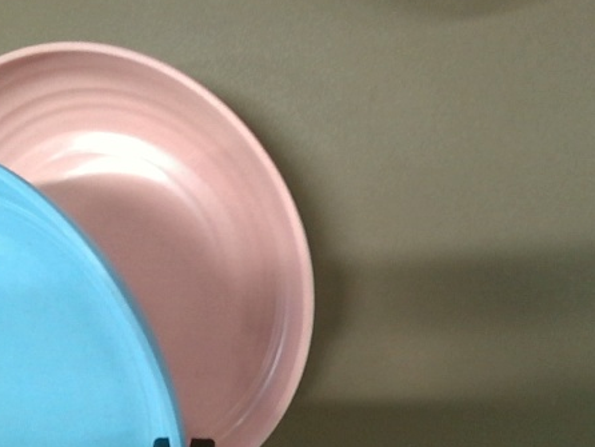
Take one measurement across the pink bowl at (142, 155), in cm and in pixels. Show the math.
Actual size ≈ 17.2 cm
Opposite edges: (12, 52), (300, 378)
Apparent size = √((300 - 12)² + (378 - 52)²) = 435 px
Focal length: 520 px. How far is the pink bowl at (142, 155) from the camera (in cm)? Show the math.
Depth = focal length · actual size / apparent size = 520 · 17.2 / 435 = 20.6 cm
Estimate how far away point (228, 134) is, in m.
0.197
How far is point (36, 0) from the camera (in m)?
0.235
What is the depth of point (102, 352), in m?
0.162
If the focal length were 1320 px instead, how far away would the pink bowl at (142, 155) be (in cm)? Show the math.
Depth = focal length · actual size / apparent size = 1320 · 17.2 / 435 = 52.2 cm
